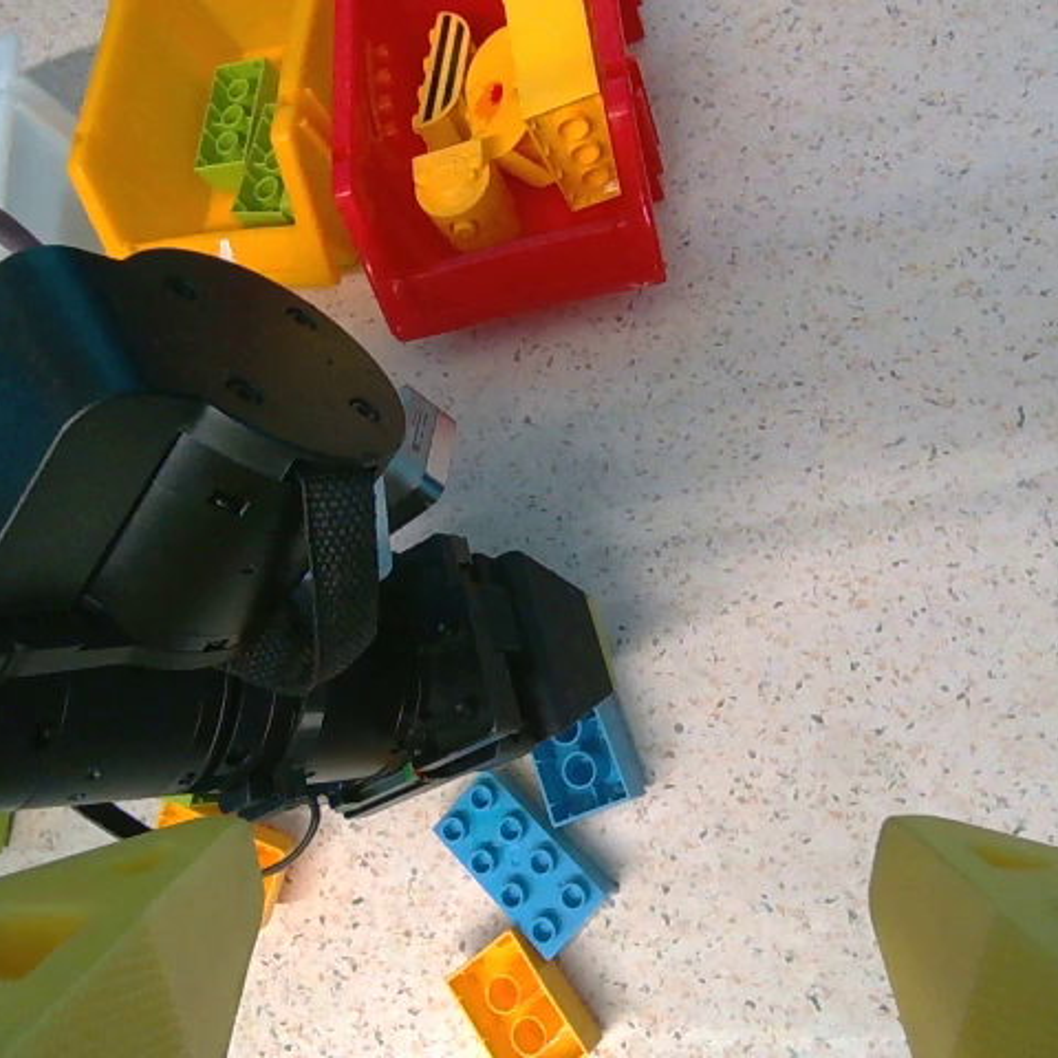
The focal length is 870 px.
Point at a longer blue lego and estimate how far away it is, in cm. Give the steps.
Location: (521, 867)
Edges: (459, 800), (582, 923)
Apparent span = √((582 - 459)² + (923 - 800)²) = 174 px
Real span ≈ 6.3 cm
Distance from the camera = focal length × real span / apparent span = 870 × 6.3 / 174 = 31.5 cm
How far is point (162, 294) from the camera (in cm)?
14.3
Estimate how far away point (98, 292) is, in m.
0.132
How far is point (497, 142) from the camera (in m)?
0.367
